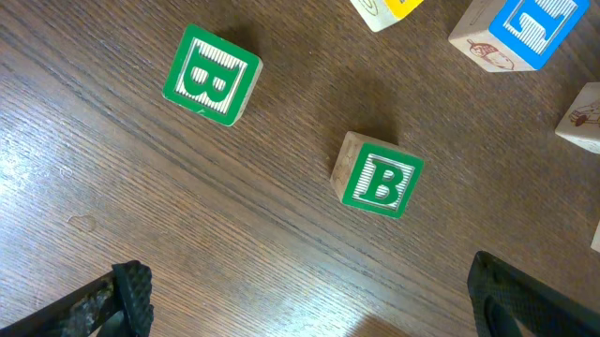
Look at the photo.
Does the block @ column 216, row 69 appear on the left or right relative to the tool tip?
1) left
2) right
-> 1) left
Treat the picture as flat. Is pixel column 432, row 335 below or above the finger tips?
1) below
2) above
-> 1) below
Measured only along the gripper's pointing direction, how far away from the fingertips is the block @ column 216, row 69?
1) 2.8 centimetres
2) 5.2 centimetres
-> 2) 5.2 centimetres
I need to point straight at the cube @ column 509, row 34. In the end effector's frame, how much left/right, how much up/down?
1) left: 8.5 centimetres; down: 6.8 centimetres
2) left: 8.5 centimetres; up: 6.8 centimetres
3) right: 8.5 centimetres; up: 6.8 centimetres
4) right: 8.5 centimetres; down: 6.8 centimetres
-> 3) right: 8.5 centimetres; up: 6.8 centimetres
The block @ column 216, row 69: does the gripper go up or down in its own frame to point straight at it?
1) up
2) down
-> 1) up
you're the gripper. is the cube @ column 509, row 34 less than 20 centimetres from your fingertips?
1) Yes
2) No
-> 1) Yes
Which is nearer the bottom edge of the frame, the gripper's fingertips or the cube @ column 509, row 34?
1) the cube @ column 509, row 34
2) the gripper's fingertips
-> 2) the gripper's fingertips
